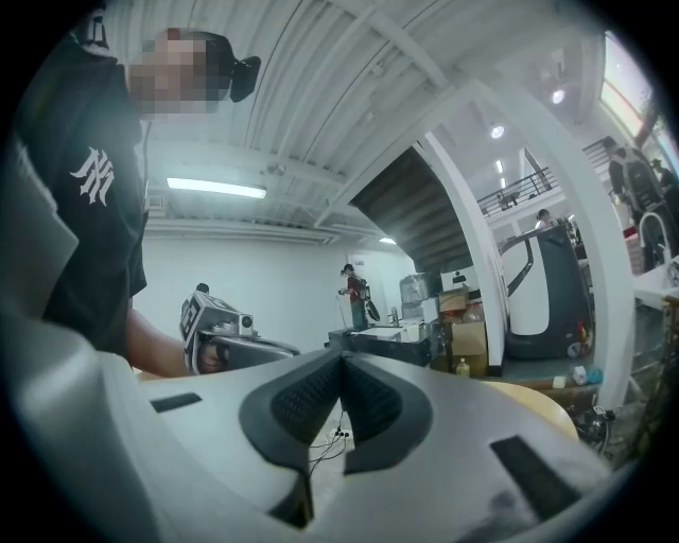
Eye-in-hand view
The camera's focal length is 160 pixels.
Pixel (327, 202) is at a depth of 252 cm.
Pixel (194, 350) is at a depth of 14 cm.
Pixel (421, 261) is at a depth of 299 cm.
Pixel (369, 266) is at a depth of 407 cm.
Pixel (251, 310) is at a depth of 242 cm.
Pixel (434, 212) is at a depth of 210 cm.
